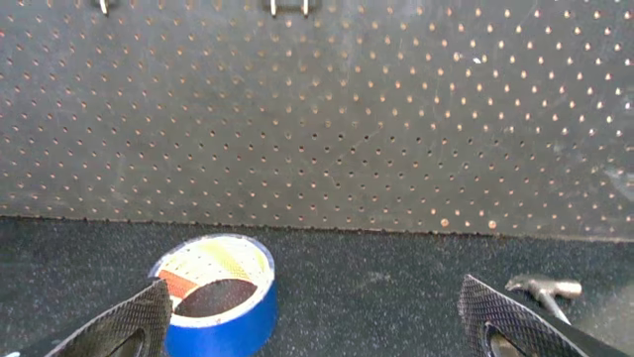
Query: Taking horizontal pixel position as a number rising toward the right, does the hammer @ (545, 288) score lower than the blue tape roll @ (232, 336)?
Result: no
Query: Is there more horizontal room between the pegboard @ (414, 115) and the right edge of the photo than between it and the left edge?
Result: no
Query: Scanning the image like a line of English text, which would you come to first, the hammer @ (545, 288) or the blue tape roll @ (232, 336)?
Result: the blue tape roll
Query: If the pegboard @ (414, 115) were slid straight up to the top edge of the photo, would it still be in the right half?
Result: yes
